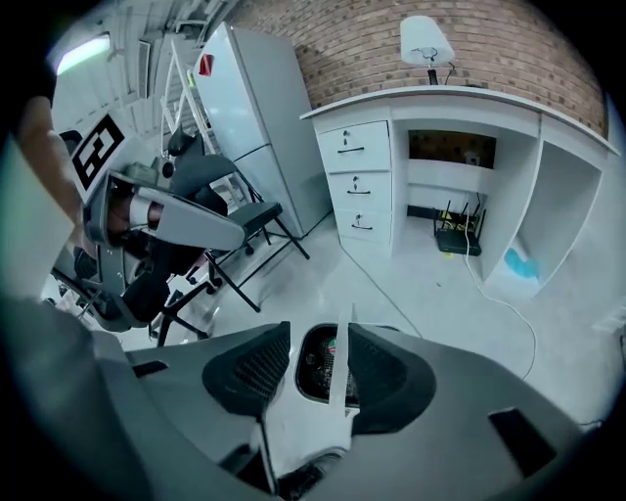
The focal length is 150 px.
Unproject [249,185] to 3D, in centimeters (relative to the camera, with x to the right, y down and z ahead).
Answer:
(-40.5, -41.2, 82.6)

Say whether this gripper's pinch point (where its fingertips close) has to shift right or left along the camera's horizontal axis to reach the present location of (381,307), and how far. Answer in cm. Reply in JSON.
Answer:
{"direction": "right", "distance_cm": 29.6}

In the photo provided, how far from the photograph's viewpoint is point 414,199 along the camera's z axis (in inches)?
35.96

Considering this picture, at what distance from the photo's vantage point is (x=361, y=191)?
0.625m

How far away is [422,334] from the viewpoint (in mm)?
452

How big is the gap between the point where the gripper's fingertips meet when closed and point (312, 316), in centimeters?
58.7

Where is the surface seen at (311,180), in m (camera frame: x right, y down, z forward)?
(-0.028, -0.533, 1.037)

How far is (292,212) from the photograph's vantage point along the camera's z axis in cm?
98.2

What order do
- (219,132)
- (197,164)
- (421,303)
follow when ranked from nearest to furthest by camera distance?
(421,303), (197,164), (219,132)

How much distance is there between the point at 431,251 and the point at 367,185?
1.786ft

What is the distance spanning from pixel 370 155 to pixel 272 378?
0.656 meters

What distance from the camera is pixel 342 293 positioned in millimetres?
697

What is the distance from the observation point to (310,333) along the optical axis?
0.368m

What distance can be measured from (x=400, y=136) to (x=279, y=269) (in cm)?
97.1

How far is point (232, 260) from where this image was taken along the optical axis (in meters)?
1.175

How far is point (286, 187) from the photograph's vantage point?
86.9cm

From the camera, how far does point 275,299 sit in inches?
29.99

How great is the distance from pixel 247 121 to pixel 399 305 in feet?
3.907

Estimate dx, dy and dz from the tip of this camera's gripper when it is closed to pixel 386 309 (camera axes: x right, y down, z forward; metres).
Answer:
(0.313, 0.195, 0.468)

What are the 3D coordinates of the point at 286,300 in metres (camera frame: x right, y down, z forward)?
(-0.153, 0.256, 0.742)

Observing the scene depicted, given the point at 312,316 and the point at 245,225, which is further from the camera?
the point at 312,316

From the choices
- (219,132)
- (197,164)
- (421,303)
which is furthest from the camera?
(219,132)

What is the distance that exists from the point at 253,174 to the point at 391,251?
0.978 m

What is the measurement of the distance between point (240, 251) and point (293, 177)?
0.803 meters

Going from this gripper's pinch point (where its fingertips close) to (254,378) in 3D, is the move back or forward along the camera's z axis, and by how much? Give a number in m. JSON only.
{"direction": "back", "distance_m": 0.048}

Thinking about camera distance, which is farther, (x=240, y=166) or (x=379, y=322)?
(x=240, y=166)

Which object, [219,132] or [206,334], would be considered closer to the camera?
[206,334]
